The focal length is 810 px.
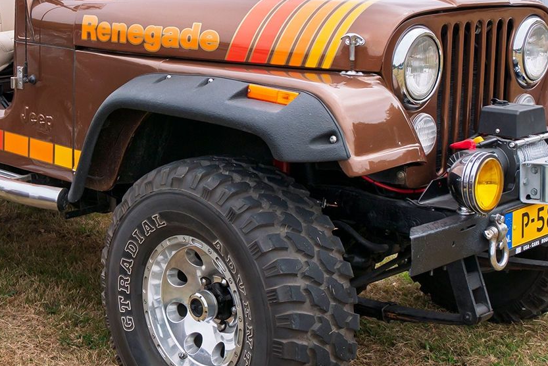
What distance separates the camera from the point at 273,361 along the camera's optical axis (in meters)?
2.33

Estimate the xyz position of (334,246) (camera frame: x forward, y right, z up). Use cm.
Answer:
(238, 17, -18)

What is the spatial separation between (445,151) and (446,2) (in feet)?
1.57

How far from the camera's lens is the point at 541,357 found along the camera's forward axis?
3421 mm

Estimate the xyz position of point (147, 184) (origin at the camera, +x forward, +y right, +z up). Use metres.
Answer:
(2.64, -0.41, -0.01)

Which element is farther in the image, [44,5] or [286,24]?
[44,5]

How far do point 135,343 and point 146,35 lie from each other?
1.04m

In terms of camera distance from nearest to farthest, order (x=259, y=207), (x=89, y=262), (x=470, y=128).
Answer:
(x=259, y=207), (x=470, y=128), (x=89, y=262)

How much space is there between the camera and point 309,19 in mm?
2522

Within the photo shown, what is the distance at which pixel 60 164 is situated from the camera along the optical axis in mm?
3038

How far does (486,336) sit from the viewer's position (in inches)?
141

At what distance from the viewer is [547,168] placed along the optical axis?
2561mm

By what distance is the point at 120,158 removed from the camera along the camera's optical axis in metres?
2.83

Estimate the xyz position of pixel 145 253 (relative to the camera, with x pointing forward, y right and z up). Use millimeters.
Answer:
(2661, -424, -231)

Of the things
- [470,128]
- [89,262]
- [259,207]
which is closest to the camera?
[259,207]

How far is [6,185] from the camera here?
10.3 feet

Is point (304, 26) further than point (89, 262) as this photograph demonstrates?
No

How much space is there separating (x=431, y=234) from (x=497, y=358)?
49.8 inches

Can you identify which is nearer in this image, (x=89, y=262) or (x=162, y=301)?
(x=162, y=301)

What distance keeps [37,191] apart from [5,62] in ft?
3.32

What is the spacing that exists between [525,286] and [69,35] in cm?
213

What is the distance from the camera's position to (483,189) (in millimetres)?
2435

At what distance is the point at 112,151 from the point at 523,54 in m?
1.50
